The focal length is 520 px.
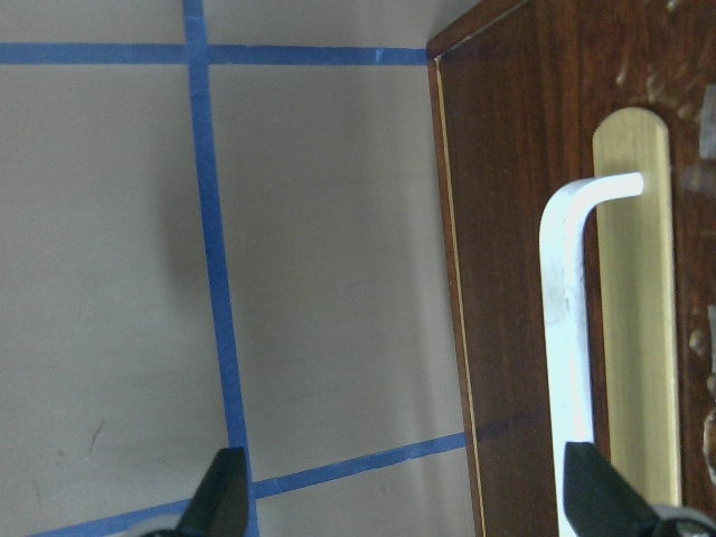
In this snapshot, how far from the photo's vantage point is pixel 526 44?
21.9cm

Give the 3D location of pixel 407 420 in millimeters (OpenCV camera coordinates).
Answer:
(29, 93, 324)

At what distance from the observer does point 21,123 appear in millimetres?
247

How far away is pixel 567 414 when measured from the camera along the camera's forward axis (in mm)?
173

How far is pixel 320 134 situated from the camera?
0.292m

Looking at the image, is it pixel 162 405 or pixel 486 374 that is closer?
pixel 162 405

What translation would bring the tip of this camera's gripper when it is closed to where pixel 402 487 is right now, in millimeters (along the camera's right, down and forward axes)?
(13, 79, 167)

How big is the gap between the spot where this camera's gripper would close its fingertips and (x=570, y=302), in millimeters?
73

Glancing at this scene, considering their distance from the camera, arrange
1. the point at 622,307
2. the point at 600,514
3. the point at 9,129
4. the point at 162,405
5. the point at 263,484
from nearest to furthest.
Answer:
1. the point at 600,514
2. the point at 622,307
3. the point at 9,129
4. the point at 162,405
5. the point at 263,484

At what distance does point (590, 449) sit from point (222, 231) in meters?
0.209

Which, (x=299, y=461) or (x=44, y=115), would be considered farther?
(x=299, y=461)

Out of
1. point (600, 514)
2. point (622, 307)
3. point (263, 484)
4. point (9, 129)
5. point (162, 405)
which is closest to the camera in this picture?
point (600, 514)

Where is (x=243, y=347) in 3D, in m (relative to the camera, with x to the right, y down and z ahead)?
(-0.065, 0.043, 0.289)

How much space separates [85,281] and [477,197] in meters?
0.207

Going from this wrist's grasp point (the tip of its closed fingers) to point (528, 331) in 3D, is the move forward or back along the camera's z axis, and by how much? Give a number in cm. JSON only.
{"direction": "forward", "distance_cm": 9.2}

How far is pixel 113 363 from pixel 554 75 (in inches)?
9.78

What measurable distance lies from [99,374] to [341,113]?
0.627 ft

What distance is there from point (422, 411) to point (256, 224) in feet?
0.507

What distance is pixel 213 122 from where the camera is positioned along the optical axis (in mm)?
274

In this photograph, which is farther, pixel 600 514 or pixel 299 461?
pixel 299 461

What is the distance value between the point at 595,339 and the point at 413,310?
0.444 feet

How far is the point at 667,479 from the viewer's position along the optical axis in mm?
172

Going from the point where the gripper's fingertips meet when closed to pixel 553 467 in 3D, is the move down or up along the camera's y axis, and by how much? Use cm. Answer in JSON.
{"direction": "down", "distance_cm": 3.8}

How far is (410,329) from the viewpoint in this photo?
31.9 centimetres

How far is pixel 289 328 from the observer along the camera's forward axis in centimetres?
29.6

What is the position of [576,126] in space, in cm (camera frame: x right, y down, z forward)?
(8.2, -5.5, 19.7)

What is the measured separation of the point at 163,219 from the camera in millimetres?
270
